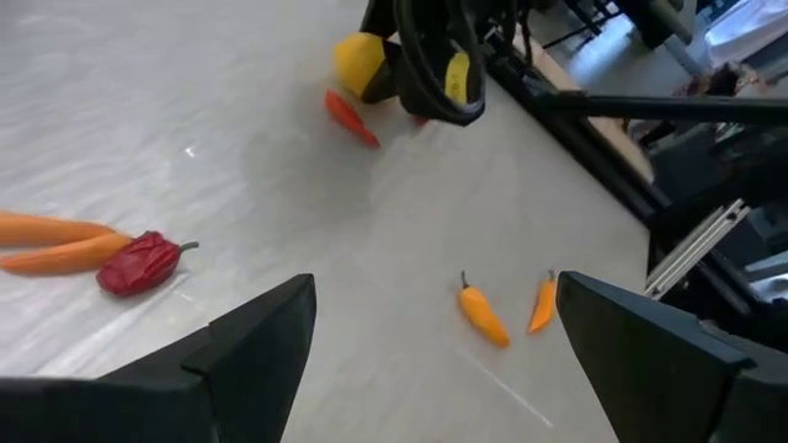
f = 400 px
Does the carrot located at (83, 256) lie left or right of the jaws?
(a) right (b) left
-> (b) left
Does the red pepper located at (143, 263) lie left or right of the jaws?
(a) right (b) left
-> (b) left
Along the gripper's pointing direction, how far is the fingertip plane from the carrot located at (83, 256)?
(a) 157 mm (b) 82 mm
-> (b) 82 mm
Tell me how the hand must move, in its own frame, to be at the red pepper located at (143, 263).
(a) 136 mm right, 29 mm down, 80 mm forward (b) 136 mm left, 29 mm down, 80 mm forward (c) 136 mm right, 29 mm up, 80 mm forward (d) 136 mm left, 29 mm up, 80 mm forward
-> (b) 136 mm left, 29 mm down, 80 mm forward
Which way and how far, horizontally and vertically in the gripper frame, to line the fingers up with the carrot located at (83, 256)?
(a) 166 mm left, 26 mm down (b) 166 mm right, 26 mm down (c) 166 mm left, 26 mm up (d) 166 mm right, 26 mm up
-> (a) 166 mm left, 26 mm down
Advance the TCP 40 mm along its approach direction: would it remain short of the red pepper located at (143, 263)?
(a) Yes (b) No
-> (a) Yes
